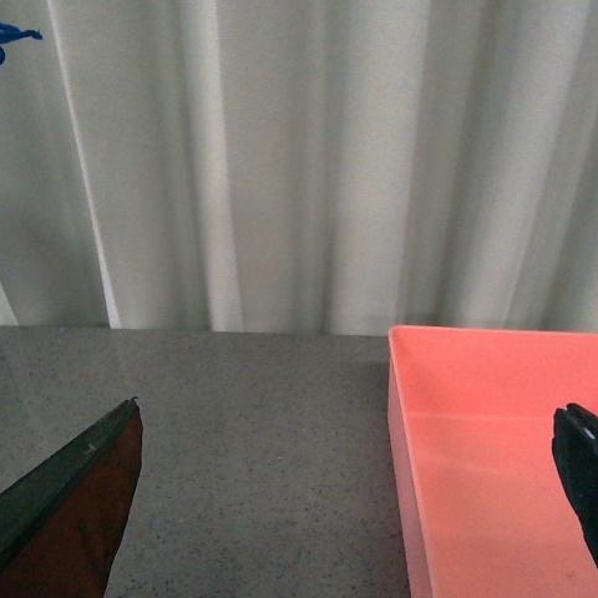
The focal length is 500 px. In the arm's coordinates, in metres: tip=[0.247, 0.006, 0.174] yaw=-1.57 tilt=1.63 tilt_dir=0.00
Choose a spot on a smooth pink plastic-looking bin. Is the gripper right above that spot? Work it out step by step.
Smooth pink plastic-looking bin: pixel (490, 520)
Going straight down, the gripper lands: below the picture
Offset right in the picture: about 0.146 m
Offset up in the picture: about 0.206 m
Picture right, in the arm's axes = (cos(yaw), sin(yaw)) = (cos(-1.57), sin(-1.57)) = (0.001, -1.000)
Picture up, in the arm's axes = (-sin(yaw), cos(yaw)) = (1.000, 0.001)
Move = offset right * picture right + offset up * picture up = 0.146 * (0.001, -1.000) + 0.206 * (1.000, 0.001) = (0.206, -0.146) m
Target = tip + move = (0.247, 0.006) + (0.206, -0.146) = (0.453, -0.140) m
Length of the move = sqrt(0.206^2 + (-0.146)^2) = 0.252 m
Lined up (within 0.02 m)? 0.252 >= 0.02, so no
